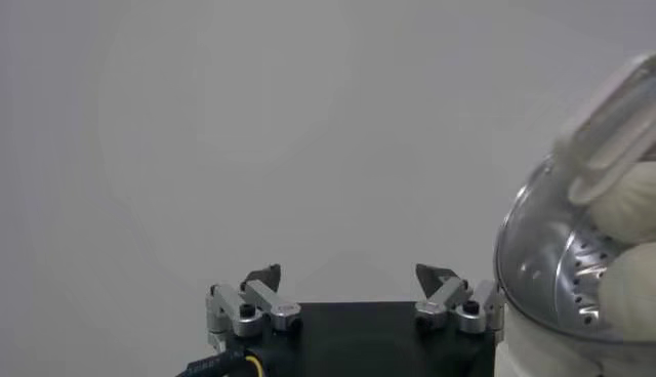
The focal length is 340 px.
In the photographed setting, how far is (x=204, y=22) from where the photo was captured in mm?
581

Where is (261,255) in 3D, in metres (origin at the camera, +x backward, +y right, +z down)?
(-0.609, -0.125, 0.115)

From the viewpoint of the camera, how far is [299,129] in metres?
0.586

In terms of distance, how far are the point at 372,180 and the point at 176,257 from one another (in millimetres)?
384

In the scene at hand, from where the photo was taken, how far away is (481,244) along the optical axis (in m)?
0.584

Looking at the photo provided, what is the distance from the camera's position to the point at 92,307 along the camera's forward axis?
63.1cm

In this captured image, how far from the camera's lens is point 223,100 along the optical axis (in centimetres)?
58.9

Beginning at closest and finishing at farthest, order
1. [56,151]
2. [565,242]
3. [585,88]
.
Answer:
1. [565,242]
2. [585,88]
3. [56,151]

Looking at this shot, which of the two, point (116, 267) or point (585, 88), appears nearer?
point (585, 88)

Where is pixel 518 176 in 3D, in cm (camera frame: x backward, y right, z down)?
(-56.8, 31.7, -2.6)

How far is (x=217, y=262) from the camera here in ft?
2.014

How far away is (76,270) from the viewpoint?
2.055 ft

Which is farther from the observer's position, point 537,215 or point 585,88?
point 585,88

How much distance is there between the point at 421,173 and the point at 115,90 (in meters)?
0.561

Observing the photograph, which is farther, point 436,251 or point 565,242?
point 436,251

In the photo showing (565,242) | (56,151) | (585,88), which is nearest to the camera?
(565,242)

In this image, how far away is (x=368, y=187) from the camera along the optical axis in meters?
0.587

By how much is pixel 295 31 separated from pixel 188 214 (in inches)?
14.74

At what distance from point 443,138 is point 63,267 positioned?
73.5 centimetres

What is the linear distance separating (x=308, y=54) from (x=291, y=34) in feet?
0.147

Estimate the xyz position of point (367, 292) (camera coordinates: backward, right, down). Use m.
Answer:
(-0.604, 0.065, 0.180)

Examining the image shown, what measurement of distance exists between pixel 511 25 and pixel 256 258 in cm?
58.8

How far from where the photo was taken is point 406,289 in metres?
0.600
